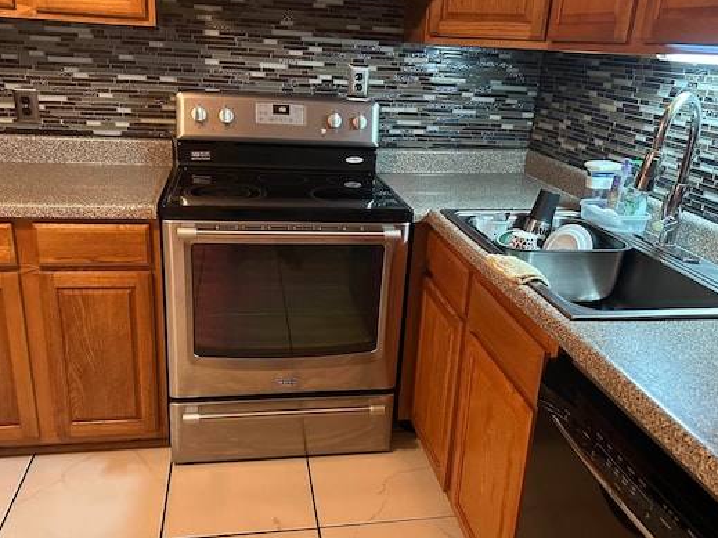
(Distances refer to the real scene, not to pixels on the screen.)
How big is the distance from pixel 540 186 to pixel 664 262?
0.92 metres

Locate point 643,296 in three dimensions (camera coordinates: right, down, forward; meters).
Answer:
(0.70, 0.07, 1.62)

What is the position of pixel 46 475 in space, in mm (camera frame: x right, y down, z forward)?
(-964, 636, 2000)

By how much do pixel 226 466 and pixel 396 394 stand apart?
607 millimetres

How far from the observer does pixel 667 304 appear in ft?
4.91

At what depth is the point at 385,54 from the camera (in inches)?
94.7

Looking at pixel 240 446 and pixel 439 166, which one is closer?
pixel 240 446

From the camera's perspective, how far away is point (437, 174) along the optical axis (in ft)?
8.36

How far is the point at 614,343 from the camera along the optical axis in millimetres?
1111

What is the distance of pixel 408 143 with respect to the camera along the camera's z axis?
2529 millimetres

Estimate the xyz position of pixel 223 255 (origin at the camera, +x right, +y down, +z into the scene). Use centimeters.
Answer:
(-39, -4, 186)

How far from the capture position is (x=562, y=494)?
118cm

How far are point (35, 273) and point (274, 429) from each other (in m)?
0.86

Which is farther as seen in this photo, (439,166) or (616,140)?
(439,166)

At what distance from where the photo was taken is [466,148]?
8.46 feet

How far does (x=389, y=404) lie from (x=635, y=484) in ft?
4.05

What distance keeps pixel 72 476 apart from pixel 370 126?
1.46 meters

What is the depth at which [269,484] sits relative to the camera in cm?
202

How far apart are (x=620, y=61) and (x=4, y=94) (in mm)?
2009

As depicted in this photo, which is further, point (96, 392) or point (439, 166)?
point (439, 166)

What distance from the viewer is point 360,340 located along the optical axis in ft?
6.72
